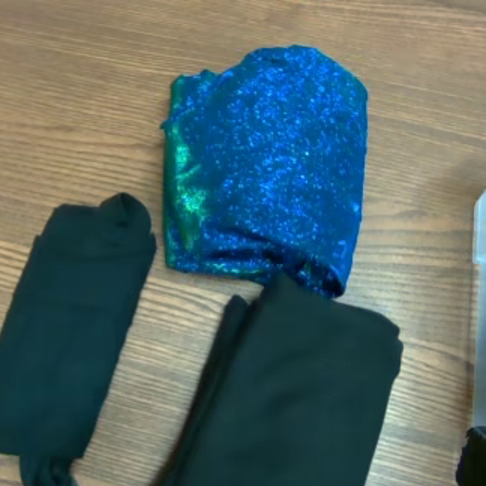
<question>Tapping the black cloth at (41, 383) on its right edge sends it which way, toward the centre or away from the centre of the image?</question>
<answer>Away from the centre</answer>
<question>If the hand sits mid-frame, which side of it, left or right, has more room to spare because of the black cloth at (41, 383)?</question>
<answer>Right</answer>
